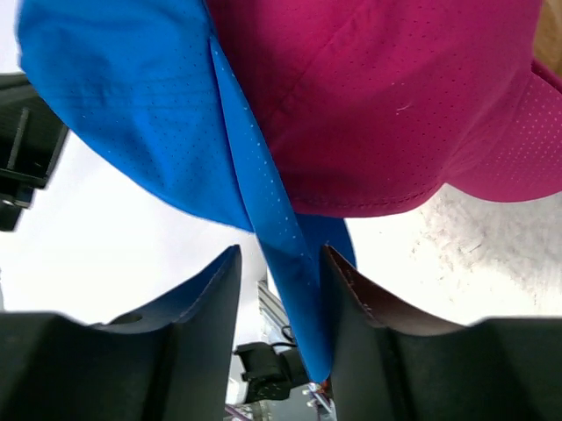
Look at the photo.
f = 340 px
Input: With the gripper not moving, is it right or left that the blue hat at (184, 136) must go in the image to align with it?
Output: right
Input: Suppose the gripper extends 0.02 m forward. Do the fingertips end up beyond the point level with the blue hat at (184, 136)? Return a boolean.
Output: False
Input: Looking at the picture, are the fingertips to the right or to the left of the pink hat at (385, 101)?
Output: left
